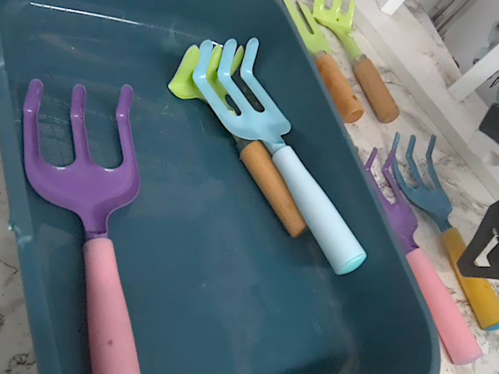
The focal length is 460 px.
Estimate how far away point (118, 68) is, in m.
0.362
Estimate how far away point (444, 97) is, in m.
0.645
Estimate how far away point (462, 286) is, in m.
0.464
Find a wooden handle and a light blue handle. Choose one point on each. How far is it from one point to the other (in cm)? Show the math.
Wooden handle: pixel (254, 157), depth ≈ 36.9 cm
Light blue handle: pixel (327, 225), depth ≈ 33.6 cm
Offset in the image plane ≈ 7.2 cm
Depth offset = 36.9 − 33.6 = 3.3 cm
Distance = √(offset in the image plane² + depth offset²) = √(7.2² + 3.3²) = 7.9 cm
